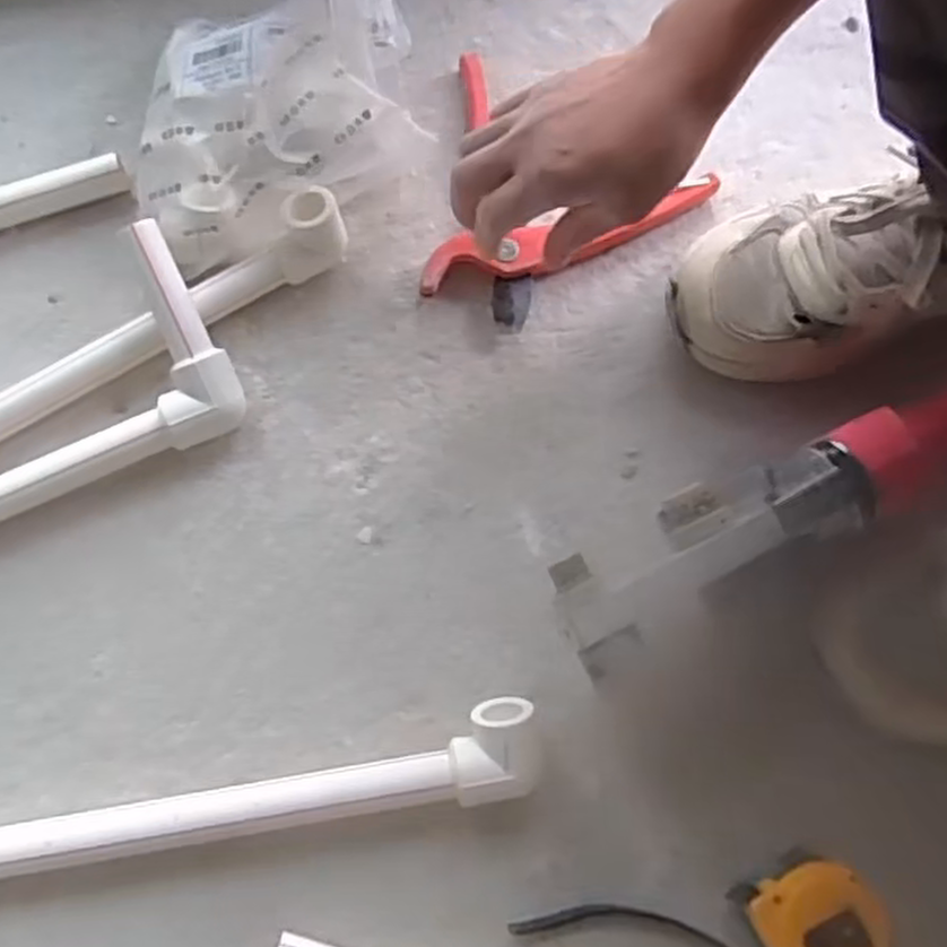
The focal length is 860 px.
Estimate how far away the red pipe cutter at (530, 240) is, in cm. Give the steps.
Edges: (458, 58), (715, 192)
Real size across the view ≈ 19.7 cm
Size in the image = sqrt((715 - 458)^2 + (192 - 58)^2) = 290 px
Distance from the camera = focal length * real size / size in the image = 860 * 19.7 / 290 = 58.4 cm
